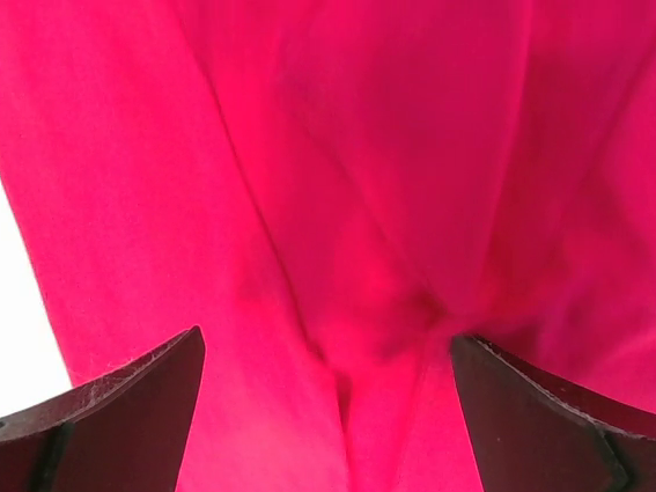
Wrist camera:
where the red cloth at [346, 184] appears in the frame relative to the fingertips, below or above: above
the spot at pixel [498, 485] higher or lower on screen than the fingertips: lower
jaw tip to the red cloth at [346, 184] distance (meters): 0.051
